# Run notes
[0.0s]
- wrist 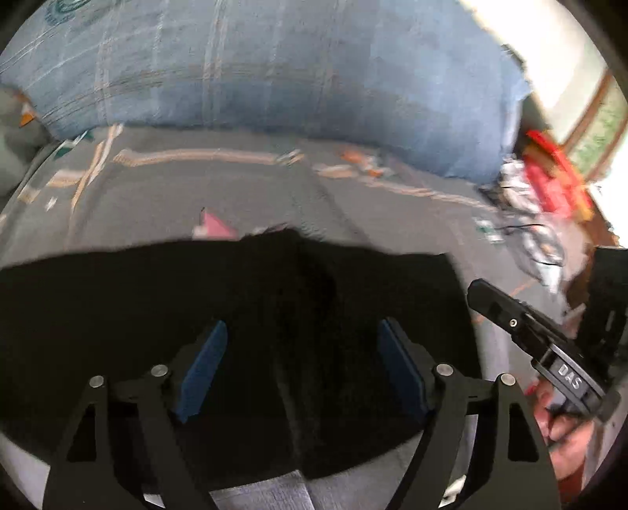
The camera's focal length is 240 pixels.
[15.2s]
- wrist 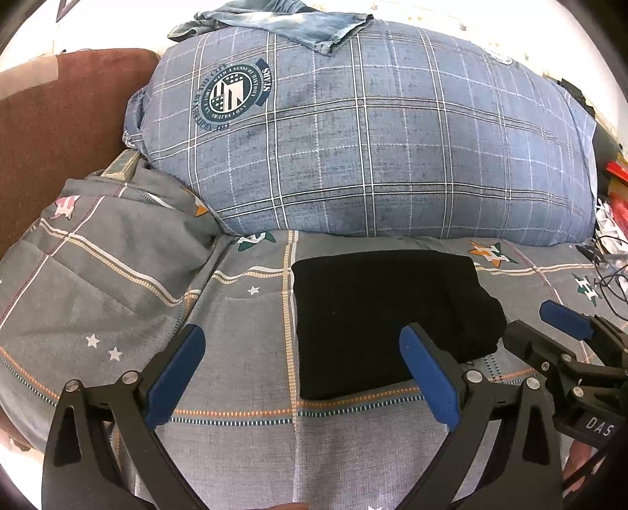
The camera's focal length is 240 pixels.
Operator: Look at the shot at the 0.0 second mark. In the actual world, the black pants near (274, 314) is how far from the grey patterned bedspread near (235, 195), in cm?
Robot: 12.2 cm.
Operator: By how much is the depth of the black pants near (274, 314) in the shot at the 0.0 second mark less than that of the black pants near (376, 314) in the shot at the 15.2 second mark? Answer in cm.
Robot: 7.7 cm.
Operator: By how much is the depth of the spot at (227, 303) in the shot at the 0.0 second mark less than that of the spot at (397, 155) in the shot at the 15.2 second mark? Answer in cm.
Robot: 23.9 cm.
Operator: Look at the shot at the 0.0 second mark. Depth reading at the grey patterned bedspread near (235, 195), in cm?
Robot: 20.5 cm.
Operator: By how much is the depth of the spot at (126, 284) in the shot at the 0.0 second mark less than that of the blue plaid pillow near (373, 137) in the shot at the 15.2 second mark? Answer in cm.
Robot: 25.0 cm.
